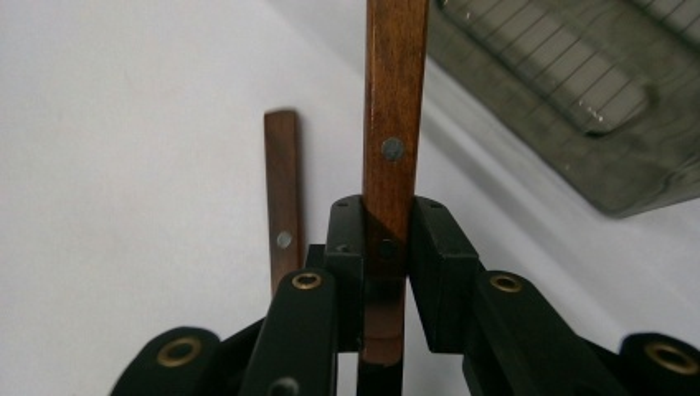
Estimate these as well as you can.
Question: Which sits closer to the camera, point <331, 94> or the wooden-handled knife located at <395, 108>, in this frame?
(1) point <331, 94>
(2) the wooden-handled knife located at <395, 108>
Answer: (2) the wooden-handled knife located at <395, 108>

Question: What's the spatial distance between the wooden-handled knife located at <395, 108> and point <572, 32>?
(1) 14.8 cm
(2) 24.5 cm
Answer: (1) 14.8 cm

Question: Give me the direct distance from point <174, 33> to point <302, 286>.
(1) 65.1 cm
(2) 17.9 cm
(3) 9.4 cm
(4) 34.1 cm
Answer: (2) 17.9 cm

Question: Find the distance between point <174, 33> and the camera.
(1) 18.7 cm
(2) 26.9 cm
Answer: (1) 18.7 cm

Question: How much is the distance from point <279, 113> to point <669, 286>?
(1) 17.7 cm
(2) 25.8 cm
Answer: (1) 17.7 cm

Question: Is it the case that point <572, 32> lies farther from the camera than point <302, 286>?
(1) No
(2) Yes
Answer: (2) Yes

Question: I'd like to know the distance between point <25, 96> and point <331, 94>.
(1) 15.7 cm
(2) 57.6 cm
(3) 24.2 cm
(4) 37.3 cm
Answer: (1) 15.7 cm

